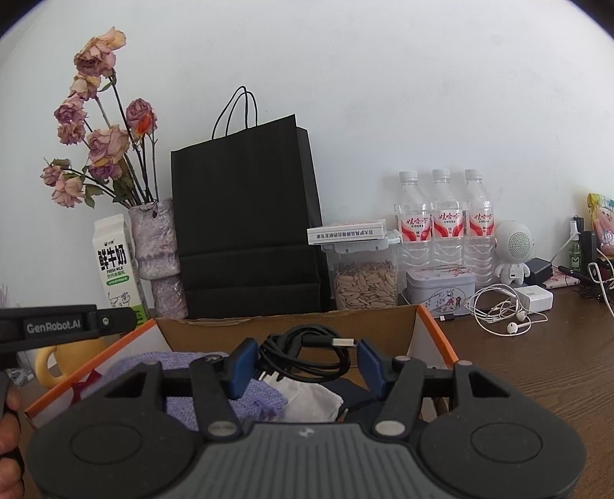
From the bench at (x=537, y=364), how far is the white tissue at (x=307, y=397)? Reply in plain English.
Roughly 25.8cm.
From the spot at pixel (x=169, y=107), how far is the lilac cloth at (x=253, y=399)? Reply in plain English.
Roughly 65.2cm.
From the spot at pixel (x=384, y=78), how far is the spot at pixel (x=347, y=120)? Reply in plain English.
Roughly 11.9cm.
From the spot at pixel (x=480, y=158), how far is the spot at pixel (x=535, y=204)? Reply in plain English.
Roughly 15.6cm.
